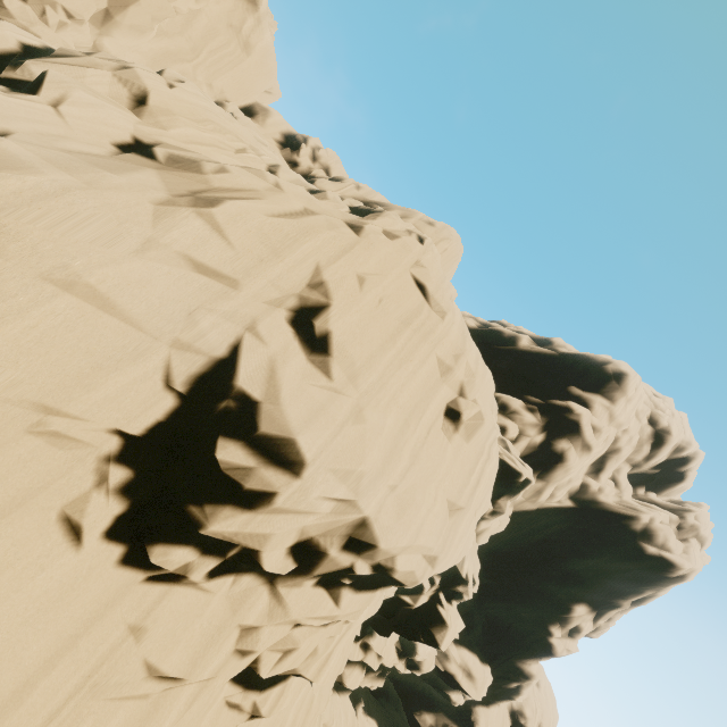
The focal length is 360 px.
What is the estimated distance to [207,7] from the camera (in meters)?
24.9

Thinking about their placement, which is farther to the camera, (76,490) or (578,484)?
(578,484)

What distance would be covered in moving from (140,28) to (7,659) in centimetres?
3098

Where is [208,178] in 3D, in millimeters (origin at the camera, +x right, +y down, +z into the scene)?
(-3639, -4332, 8531)

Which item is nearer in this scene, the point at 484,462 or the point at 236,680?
the point at 236,680

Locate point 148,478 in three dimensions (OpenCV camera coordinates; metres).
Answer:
(-4.37, 2.34, 7.39)

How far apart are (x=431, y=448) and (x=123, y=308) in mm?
8297

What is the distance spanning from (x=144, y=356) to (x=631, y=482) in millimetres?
39399

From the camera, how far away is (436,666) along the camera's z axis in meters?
29.9

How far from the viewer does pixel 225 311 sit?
795 centimetres

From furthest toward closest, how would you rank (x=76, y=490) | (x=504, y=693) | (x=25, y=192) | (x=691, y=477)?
(x=504, y=693), (x=691, y=477), (x=76, y=490), (x=25, y=192)

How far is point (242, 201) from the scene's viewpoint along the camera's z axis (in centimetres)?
767

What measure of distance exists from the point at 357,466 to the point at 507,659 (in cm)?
3742

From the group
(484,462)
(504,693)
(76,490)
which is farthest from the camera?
(504,693)

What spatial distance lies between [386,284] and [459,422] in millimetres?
5157

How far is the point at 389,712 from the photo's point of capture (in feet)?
124

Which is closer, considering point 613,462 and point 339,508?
point 339,508

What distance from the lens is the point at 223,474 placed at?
295 inches

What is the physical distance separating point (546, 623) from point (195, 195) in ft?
134

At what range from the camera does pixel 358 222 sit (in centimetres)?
1153

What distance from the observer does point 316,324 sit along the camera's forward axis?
354 inches

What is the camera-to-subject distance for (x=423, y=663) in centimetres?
2650

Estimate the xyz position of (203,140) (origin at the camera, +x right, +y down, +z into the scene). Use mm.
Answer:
(-5084, -7110, 11578)
